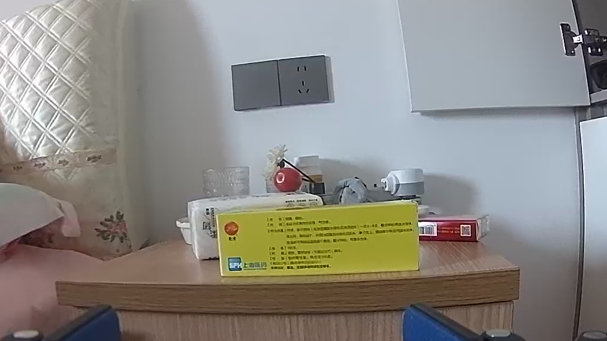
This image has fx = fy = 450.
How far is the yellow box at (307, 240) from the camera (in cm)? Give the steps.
Real size ~ 16.2 cm
Edge pixels: (217, 245), (418, 235)
Size in pixels = sqrt((418 - 217)**2 + (245 - 235)**2) = 201 px
Distance from the camera = focal length * real size / size in pixels = 450 * 16.2 / 201 = 36.3 cm
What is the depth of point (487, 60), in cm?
68.6
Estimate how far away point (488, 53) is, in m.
0.684
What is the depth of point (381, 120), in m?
0.760
